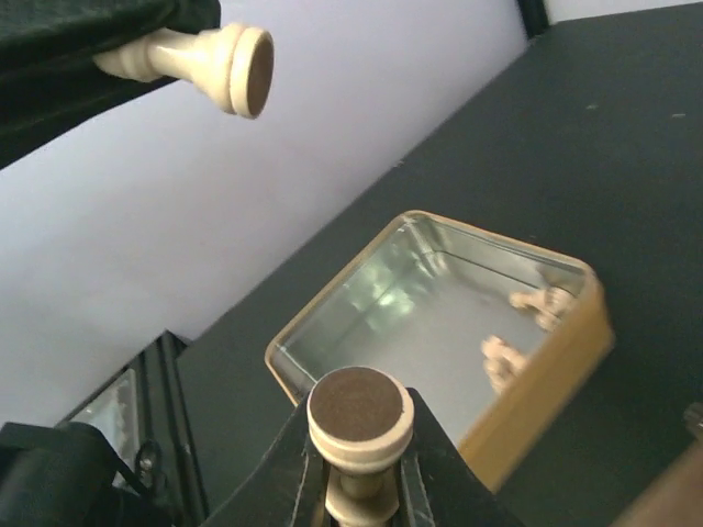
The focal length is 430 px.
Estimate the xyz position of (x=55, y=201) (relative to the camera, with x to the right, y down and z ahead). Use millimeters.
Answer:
(-333, -72, 486)

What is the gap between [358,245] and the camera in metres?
0.493

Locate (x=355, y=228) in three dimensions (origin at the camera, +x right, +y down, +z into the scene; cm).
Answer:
(1.0, -4.3, 52.0)

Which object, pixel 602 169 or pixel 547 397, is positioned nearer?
pixel 547 397

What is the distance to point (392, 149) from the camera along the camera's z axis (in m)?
0.645

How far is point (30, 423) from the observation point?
0.565 m

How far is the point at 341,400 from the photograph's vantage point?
69mm

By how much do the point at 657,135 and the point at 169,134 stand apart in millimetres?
502

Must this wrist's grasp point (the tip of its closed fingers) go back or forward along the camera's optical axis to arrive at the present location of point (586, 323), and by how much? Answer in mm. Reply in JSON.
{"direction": "forward", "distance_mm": 143}

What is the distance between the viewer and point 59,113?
9.0 centimetres

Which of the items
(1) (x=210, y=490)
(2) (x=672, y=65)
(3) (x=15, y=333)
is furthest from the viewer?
(3) (x=15, y=333)

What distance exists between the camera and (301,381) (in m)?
0.342

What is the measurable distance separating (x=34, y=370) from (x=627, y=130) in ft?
2.363

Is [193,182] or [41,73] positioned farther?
[193,182]

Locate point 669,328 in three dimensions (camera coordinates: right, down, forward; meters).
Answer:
(0.192, 0.038, 0.252)

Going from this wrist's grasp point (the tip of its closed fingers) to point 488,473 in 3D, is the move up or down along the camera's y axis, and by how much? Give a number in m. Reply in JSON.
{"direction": "down", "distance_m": 0.081}

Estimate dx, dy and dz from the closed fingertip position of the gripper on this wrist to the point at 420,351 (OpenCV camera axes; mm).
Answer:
(55, 35, 243)

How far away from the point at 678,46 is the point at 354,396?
551 millimetres

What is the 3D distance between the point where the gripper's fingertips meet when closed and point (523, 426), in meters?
0.180

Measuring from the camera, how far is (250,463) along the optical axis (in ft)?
1.154

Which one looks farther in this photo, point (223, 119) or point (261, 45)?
point (223, 119)

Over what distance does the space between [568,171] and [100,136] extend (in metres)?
0.494

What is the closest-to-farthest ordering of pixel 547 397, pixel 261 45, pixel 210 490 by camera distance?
1. pixel 261 45
2. pixel 547 397
3. pixel 210 490

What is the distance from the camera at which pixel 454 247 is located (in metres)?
0.368

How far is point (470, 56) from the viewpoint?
647mm

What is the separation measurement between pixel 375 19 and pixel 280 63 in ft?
0.475

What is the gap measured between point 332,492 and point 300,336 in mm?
282
